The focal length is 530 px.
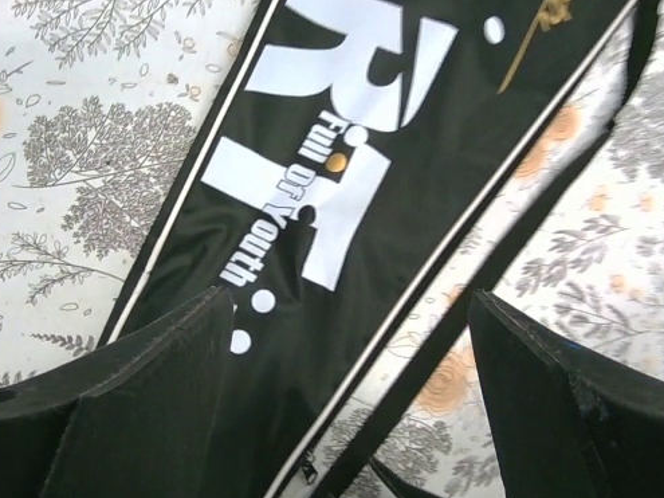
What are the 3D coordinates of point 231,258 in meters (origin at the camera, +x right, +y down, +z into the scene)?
(-0.054, 0.005, 0.285)

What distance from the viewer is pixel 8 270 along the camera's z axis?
279 mm

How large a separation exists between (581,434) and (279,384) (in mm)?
220

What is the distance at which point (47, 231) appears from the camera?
0.284m

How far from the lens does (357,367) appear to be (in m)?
0.306

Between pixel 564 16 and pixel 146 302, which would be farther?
pixel 564 16

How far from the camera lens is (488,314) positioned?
0.131m

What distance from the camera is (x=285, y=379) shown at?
0.284 metres

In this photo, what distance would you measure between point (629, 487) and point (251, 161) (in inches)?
10.15

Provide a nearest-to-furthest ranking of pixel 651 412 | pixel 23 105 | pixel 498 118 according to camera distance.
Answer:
pixel 651 412 → pixel 23 105 → pixel 498 118

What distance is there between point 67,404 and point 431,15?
30.6 cm

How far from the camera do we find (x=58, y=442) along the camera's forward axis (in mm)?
66

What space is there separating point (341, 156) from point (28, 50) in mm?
177

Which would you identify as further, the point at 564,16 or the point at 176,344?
the point at 564,16

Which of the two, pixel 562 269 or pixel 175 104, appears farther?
pixel 562 269

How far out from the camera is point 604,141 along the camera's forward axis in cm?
38.5

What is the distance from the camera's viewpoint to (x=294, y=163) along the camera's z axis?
29.8 cm

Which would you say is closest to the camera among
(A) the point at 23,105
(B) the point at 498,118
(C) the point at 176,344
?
(C) the point at 176,344

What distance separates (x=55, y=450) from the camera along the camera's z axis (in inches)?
2.57

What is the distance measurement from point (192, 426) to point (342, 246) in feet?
0.617

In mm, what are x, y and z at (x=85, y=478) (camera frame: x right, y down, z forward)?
(-33, 31, 72)

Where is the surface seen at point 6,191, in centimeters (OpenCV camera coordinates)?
(-17.0, -3.0, 28.0)

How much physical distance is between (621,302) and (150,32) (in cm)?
37.0
